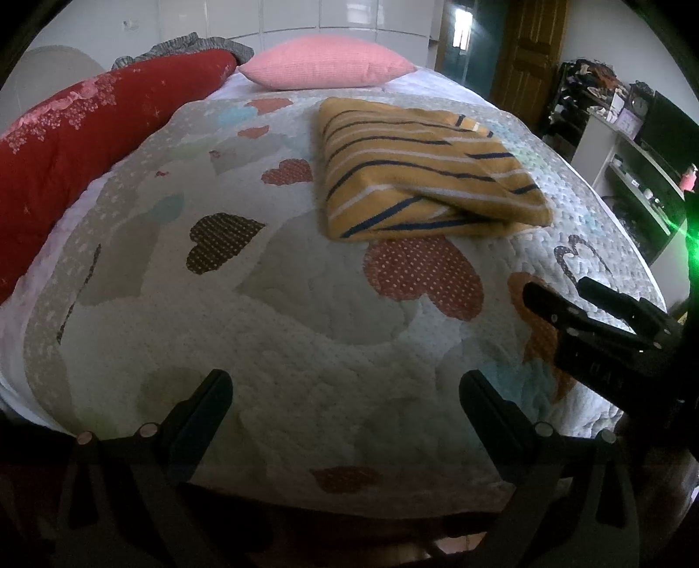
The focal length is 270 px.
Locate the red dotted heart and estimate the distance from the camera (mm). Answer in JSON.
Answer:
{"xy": [424, 280], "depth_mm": 182}

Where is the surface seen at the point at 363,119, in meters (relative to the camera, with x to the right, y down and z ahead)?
(0.017, -0.174, 0.229)

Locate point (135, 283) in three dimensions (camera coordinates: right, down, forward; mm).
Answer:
(-175, -9, 174)

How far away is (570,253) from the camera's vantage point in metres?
0.217

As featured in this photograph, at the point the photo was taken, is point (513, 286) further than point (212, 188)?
No

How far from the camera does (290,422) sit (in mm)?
129

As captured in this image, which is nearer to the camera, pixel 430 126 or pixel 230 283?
pixel 230 283

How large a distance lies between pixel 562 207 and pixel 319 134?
36.4 centimetres

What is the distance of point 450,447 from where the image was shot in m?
0.123

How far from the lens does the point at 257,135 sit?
34.3cm

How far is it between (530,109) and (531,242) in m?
2.716

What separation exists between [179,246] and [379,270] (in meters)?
0.170

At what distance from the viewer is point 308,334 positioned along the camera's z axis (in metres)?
0.156

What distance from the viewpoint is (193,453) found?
0.217ft

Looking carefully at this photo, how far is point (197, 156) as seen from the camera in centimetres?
30.9

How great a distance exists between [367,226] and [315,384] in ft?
0.361

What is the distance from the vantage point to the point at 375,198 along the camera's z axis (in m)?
0.179

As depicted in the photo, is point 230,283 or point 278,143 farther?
point 278,143
